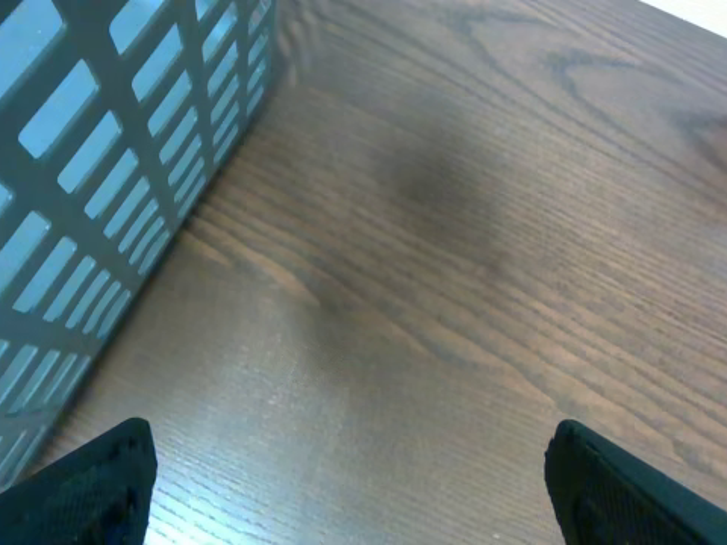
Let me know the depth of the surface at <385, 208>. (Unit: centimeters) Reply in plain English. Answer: Looks like 33.2 cm.
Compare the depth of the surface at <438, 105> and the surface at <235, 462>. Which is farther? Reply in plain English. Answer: Farther: the surface at <438, 105>
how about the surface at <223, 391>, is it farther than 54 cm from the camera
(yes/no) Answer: no
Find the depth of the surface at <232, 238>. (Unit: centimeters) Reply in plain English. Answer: It's 31.0 cm away.
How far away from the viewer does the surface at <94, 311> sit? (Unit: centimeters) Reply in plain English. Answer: The depth is 20.8 cm.
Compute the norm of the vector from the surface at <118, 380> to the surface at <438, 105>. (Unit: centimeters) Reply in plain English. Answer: 28.2 cm
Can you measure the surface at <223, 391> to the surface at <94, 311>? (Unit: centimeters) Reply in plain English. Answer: I get 9.9 cm.
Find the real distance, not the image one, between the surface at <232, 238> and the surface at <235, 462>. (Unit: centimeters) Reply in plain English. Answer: The distance is about 13.4 cm.
